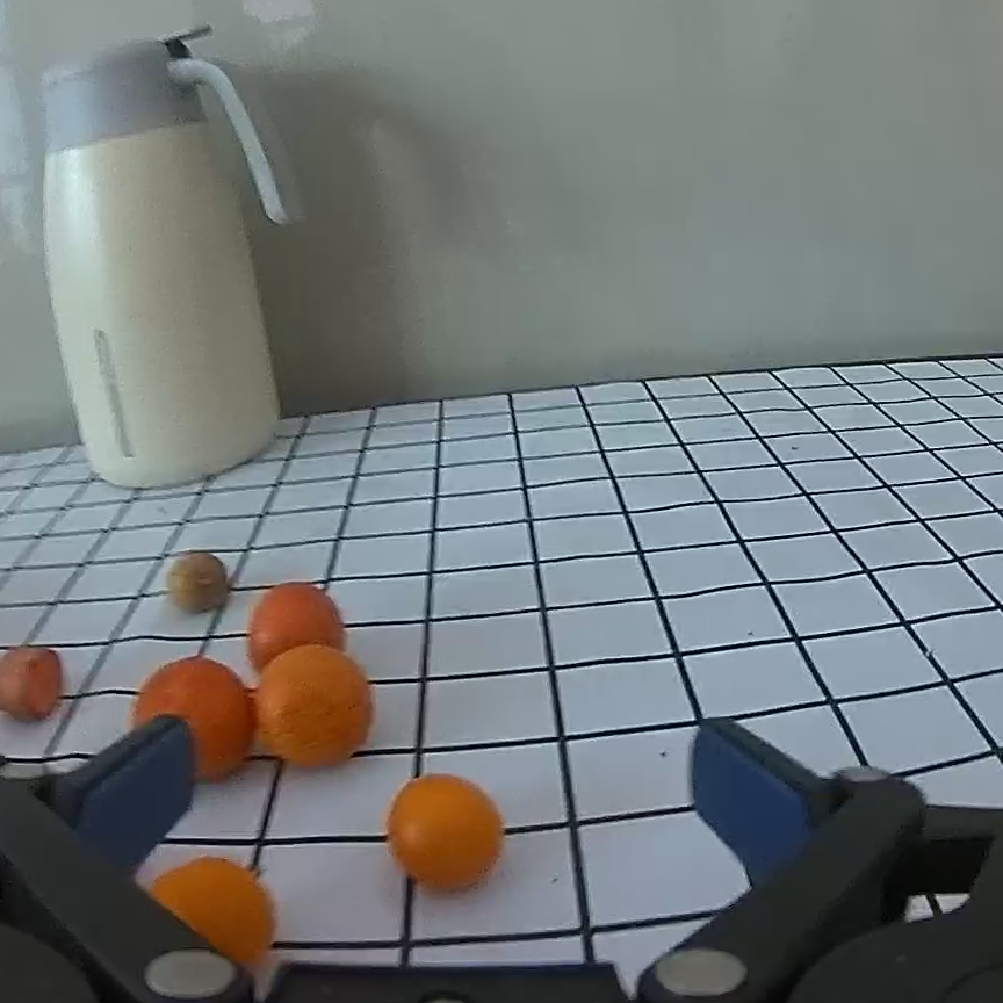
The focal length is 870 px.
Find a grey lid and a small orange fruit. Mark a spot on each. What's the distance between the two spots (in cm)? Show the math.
Grey lid: at (117, 93), depth ≈ 42.3 cm
Small orange fruit: at (291, 617), depth ≈ 30.2 cm
Gap across the image ≈ 30.7 cm
Depth gap = 42.3 - 30.2 = 12.1 cm
Total distance = √(gap across the image² + depth gap²) = √(30.7² + 12.1²) = 33.0 cm
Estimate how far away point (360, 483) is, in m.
0.485
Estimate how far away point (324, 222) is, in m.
0.576
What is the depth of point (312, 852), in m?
0.241
